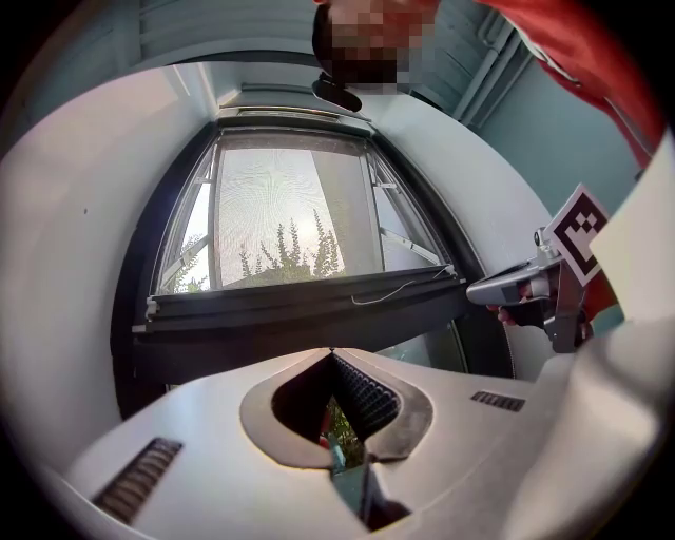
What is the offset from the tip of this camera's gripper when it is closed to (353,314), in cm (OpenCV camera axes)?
(1.9, 1.8, 14.0)

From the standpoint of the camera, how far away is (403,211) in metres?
0.568

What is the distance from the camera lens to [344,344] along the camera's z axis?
23.0 centimetres

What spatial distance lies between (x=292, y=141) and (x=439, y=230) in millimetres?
685

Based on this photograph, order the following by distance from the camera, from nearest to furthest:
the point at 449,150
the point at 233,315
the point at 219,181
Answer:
the point at 233,315 → the point at 449,150 → the point at 219,181

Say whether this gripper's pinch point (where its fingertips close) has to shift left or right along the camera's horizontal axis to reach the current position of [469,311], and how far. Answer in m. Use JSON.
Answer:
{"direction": "right", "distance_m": 0.350}

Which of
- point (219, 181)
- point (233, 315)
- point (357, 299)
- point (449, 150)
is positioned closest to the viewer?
point (233, 315)

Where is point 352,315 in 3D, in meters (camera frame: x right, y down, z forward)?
(0.025, 0.073, 0.249)

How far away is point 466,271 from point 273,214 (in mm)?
666

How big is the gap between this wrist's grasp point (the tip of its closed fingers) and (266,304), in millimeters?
150

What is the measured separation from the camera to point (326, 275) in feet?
2.062

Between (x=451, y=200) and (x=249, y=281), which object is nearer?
(x=451, y=200)

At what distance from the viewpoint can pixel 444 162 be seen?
41.1 centimetres

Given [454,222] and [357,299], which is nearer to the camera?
[357,299]

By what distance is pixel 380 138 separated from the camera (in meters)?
0.620

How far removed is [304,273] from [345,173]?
507 millimetres

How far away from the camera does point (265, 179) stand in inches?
22.01

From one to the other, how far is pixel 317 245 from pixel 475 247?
1.753ft

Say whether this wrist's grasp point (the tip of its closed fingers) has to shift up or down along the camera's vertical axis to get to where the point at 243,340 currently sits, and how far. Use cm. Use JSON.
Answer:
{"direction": "down", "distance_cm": 4.2}

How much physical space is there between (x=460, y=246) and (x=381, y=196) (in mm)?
417

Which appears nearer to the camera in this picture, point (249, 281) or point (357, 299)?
point (357, 299)

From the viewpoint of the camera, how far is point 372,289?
0.271 metres

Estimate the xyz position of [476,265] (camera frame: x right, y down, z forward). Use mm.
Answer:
(381, -15, 358)

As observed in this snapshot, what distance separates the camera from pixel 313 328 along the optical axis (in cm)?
22.4

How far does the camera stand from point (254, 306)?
208 millimetres

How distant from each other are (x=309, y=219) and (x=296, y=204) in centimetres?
8.3

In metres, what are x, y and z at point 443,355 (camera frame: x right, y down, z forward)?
(0.352, 0.284, 0.436)
